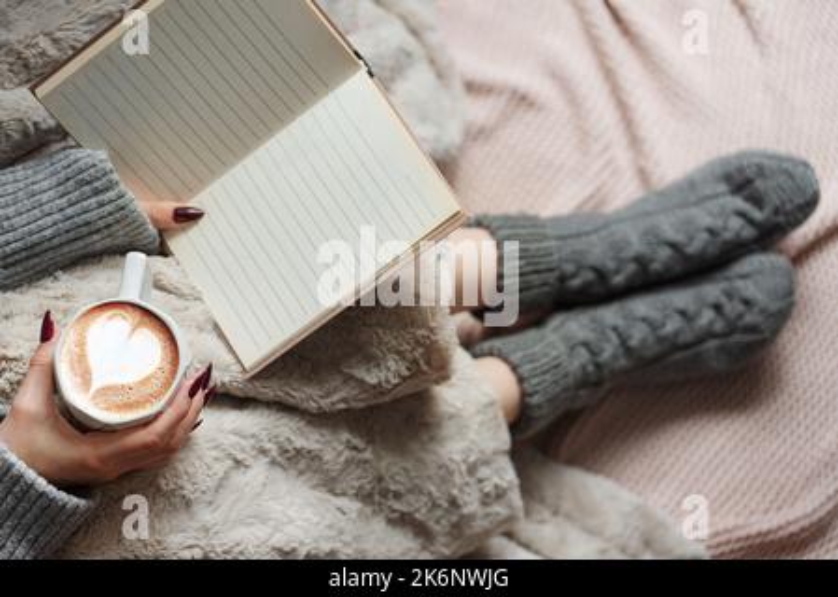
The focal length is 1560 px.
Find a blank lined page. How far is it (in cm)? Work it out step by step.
Pixel: (307, 213)
Edges: (213, 310), (400, 127)
Apparent size = √((400 − 213)² + (310 − 127)²) = 262 px
True size ≈ 19.2 cm
Distance = focal length × true size / apparent size = 1560 × 19.2 / 262 = 114.3 cm
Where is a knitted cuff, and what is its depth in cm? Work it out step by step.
Pixel: (538, 377)
Edges: (510, 336), (562, 413)
Apparent size = √((562 − 510)² + (413 − 336)²) = 93 px
True size ≈ 8.3 cm
Distance = focal length × true size / apparent size = 1560 × 8.3 / 93 = 139.2 cm
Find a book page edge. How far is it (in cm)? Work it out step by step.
Pixel: (355, 295)
Edges: (245, 375), (465, 215)
Apparent size = √((465 − 245)² + (375 − 215)²) = 272 px
True size ≈ 19.4 cm
Distance = focal length × true size / apparent size = 1560 × 19.4 / 272 = 111.3 cm
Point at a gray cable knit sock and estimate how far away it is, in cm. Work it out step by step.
Pixel: (659, 230)
Edges: (502, 282), (816, 185)
Apparent size = √((816 − 502)² + (282 − 185)²) = 329 px
True size ≈ 30.1 cm
Distance = focal length × true size / apparent size = 1560 × 30.1 / 329 = 142.7 cm
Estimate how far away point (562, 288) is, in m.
1.440
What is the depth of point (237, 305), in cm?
115.7
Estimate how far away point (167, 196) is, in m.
1.179
